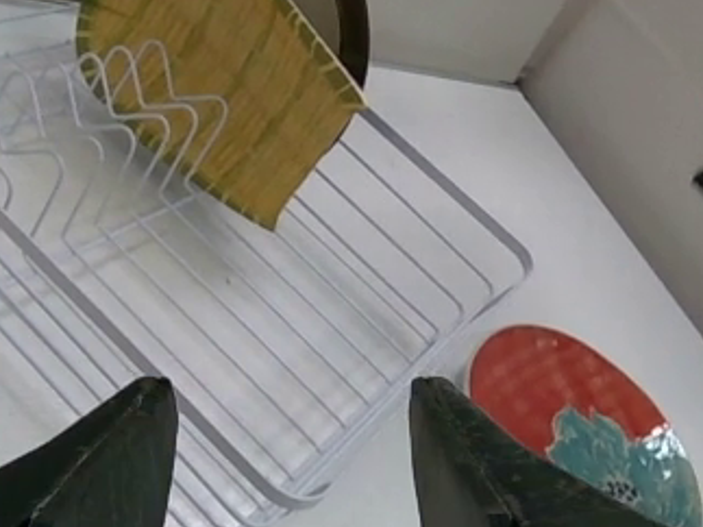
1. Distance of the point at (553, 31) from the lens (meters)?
approx. 1.059 m
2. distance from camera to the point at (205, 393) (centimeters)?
approx. 51.8 cm
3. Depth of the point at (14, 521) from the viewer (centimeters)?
approx. 8.2 cm
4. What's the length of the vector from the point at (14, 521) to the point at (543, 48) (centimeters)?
approx. 107.1 cm
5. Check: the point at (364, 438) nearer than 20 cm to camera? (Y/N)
N
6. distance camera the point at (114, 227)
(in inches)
approx. 22.5 in
